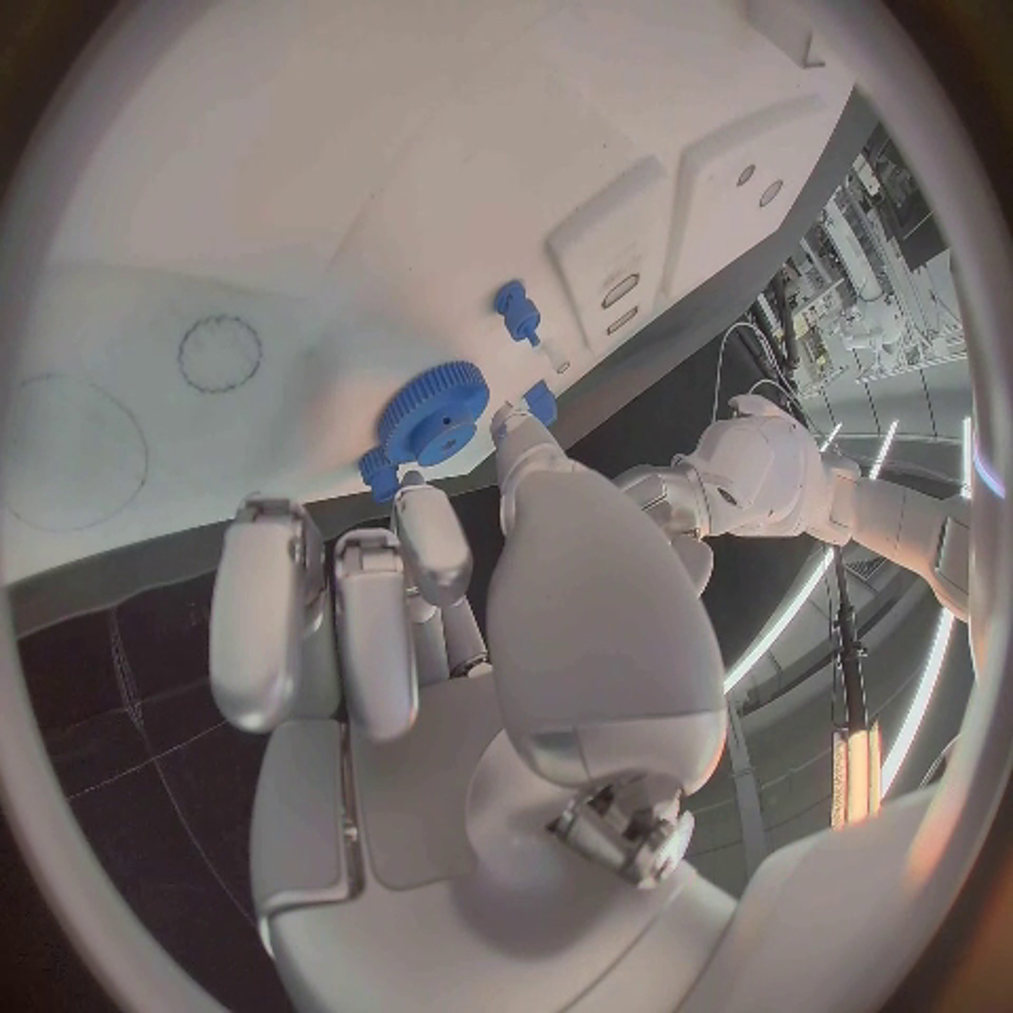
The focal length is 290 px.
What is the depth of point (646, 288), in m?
0.139
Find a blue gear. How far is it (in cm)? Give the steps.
Pixel: (431, 416)
Edge pixels: (380, 443), (488, 389)
Size in the image = √((488 - 380)² + (443 - 389)²) = 121 px
Physical size ≈ 5.8 cm
Depth = focal length · physical size / size in the image = 290 · 5.8 / 121 = 13.9 cm
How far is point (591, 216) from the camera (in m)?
0.080
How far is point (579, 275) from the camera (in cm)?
10.4
